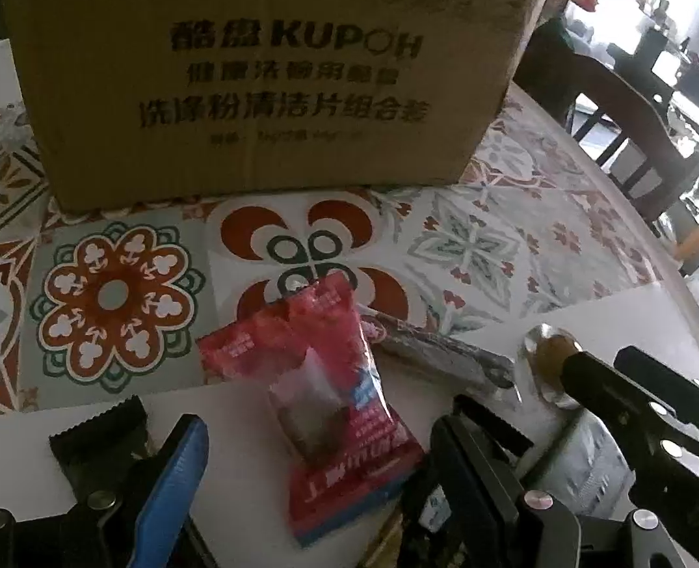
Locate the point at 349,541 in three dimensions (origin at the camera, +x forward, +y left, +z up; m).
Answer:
(0.115, -0.001, -0.086)

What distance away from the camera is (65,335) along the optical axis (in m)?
0.134

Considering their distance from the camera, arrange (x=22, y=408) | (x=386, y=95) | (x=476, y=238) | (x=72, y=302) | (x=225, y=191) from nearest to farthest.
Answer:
(x=22, y=408)
(x=72, y=302)
(x=386, y=95)
(x=225, y=191)
(x=476, y=238)

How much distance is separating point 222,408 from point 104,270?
0.281ft

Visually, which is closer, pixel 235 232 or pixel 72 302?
pixel 72 302

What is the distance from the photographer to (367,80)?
16.0 cm

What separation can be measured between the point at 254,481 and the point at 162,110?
0.148 m

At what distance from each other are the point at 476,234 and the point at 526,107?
262mm

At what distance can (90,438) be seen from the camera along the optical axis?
10.8 cm

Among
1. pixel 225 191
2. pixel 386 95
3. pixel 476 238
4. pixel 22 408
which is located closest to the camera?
pixel 22 408

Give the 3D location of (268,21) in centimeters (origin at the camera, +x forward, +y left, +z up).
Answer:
(12.5, 2.8, 10.0)

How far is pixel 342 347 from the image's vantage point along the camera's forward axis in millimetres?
128

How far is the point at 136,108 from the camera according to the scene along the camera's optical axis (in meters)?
0.136

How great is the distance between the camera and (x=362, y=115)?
176mm

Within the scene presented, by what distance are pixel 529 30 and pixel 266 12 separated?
0.124m

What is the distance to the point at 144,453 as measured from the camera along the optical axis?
0.109 m

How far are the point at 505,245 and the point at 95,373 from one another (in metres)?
0.219

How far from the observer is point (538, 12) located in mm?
146

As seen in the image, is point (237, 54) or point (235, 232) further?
point (235, 232)

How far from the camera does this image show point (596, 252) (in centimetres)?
24.8

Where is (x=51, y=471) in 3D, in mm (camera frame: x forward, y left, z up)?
(101, 106, -65)

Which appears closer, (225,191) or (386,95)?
(386,95)

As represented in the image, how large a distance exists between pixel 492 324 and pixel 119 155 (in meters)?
0.190
